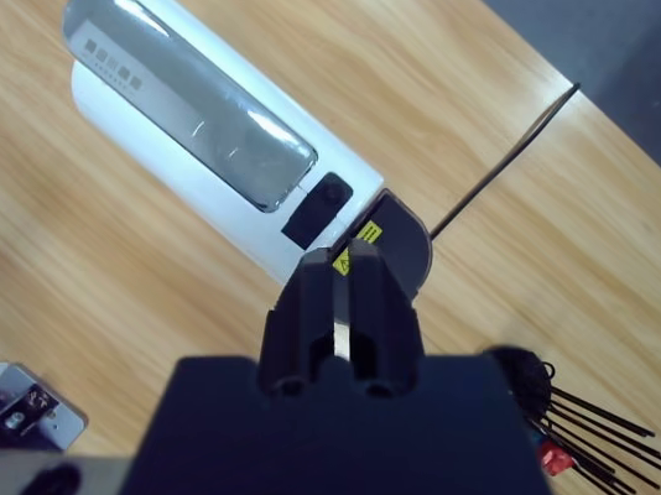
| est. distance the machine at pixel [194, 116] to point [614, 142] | 52.0 cm. |
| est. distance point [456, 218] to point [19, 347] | 53.5 cm. |
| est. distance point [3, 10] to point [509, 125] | 62.8 cm. |
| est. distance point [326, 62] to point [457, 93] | 16.7 cm. |
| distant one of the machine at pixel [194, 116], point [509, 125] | Point [509, 125]. |
